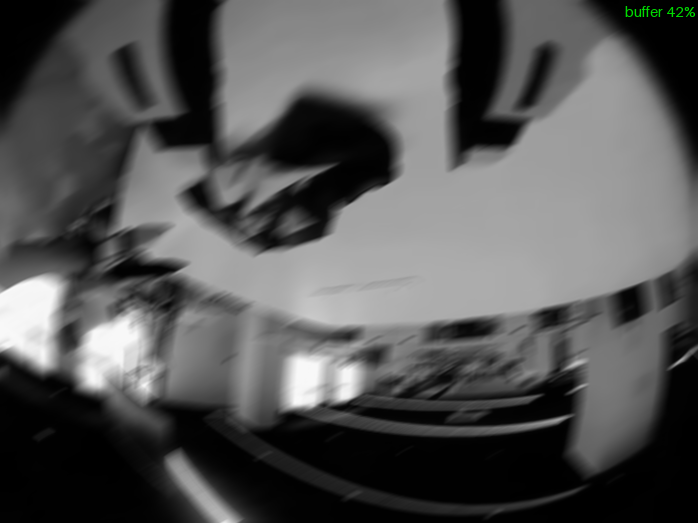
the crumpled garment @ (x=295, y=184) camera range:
0.23 m
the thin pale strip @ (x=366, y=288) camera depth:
0.63 m
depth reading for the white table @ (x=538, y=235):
0.32 m
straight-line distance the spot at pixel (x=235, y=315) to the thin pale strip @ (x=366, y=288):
5.40 m
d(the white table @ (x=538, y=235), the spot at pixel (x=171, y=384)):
5.77 m
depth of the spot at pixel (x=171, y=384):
3.43 m
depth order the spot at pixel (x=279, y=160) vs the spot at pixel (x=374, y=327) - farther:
the spot at pixel (x=374, y=327)
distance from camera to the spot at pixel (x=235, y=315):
5.11 m
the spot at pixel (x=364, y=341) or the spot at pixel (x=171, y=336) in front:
the spot at pixel (x=364, y=341)
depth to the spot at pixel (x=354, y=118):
0.19 m
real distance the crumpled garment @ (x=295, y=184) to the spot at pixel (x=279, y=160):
0.03 m
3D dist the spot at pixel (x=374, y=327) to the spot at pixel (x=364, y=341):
0.20 m
